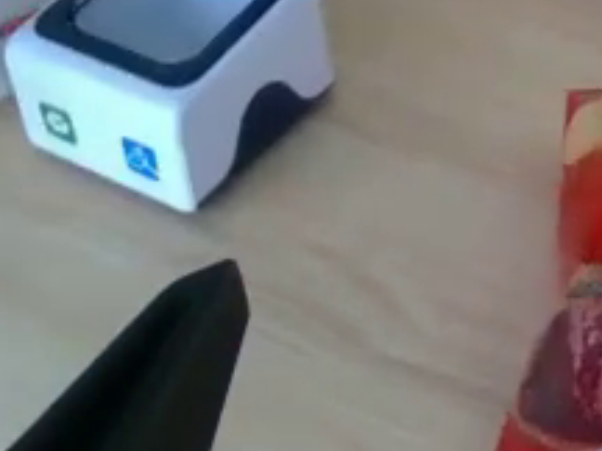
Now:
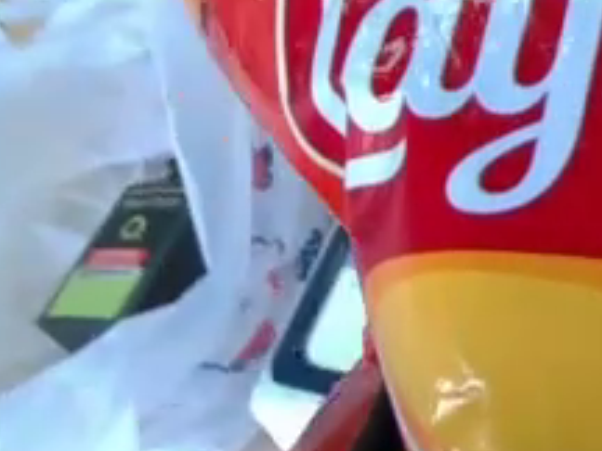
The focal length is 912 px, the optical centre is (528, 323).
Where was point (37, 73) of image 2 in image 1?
out of view
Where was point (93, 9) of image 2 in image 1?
out of view
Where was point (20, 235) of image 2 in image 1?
out of view
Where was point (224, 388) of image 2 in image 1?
out of view
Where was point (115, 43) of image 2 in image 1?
out of view
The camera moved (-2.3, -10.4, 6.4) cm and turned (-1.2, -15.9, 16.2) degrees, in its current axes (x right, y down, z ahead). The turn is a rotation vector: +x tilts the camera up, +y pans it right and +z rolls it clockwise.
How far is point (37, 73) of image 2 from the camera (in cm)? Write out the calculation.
Same point in image 1: out of view, so can't triangulate
Depth by eye ≈ 49.8 cm
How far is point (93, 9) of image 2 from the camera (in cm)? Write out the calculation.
Same point in image 1: out of view, so can't triangulate
Depth by eye ≈ 48.1 cm
